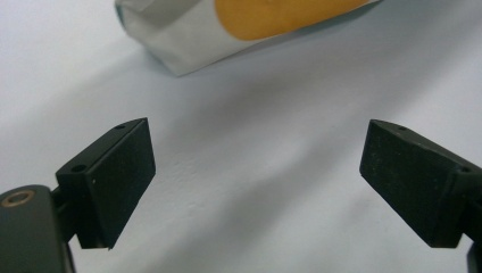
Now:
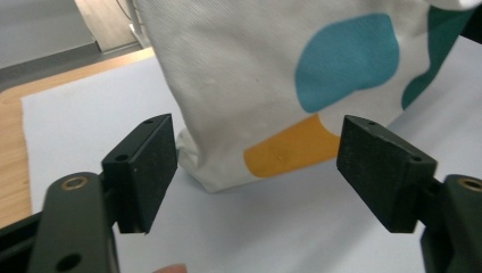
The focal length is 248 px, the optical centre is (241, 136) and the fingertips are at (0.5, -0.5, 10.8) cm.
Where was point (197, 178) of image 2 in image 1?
[155, 52]
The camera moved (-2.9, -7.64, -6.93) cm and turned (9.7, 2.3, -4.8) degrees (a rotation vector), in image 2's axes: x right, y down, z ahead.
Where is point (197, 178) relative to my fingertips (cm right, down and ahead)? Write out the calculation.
Same point in image 1: (155, 52)
Lens distortion: small
Without the rotation = (155, 52) rotated by (-9.7, -2.3, 4.8) degrees = (153, 89)
Disparity in y = 89 - 178 = -89 px
Pixels from centre = 89 - 136 = -47 px
Depth = (focal length * move down - pixels from centre * move ahead) / disparity = (248 * (-7.64) - (-47) * (-6.93)) / (-89) = (-1894.72 - 325.71) / (-89) = -2220.43 / (-89) = 24.9 cm
Right of the camera = (x - centre x) * depth / focal length = (197 - 241) * 24.9 / 248 = -4.4 cm
Down from the camera = (y - centre y) * depth / focal length = (178 - 136) * 24.9 / 248 = 4.2 cm
Offset = (right, down, depth) - fingertips = (-4.4, 4.2, 24.9) - (0.5, -0.5, 10.8) = (-4.9, 4.7, 14.1) cm
Between the fingers? no
